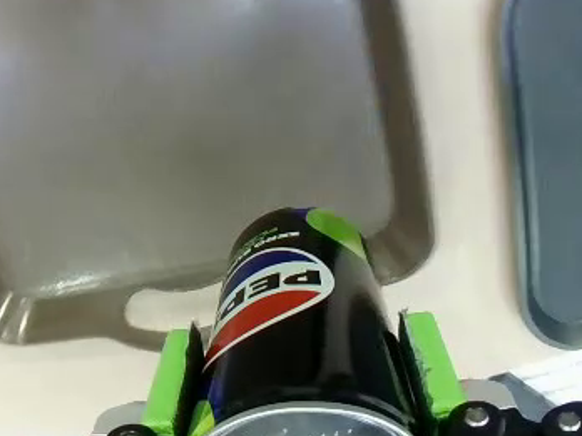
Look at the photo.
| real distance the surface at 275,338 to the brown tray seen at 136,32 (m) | 0.227 |
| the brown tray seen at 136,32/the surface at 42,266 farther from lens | surface at 42,266 |
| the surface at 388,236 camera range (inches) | 13.5 |
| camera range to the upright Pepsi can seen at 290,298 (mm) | 132 |
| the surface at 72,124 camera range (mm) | 316 |
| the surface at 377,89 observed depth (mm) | 309 |
